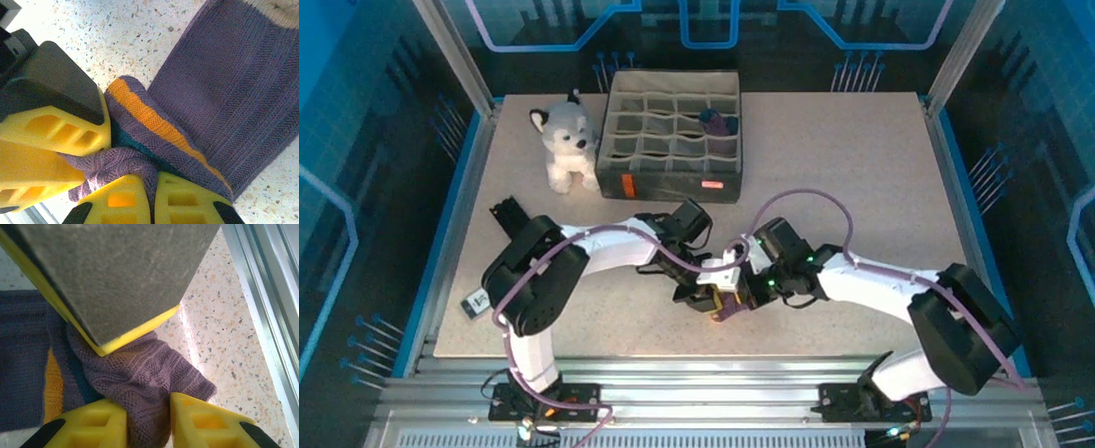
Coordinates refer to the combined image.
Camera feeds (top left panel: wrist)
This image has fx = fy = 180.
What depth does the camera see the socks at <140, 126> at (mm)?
94 millimeters
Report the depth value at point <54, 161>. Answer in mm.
95 millimeters
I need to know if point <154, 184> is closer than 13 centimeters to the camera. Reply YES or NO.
YES
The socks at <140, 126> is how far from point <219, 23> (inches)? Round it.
3 inches
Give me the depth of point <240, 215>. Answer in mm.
103 millimeters
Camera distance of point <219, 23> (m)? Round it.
0.10 meters
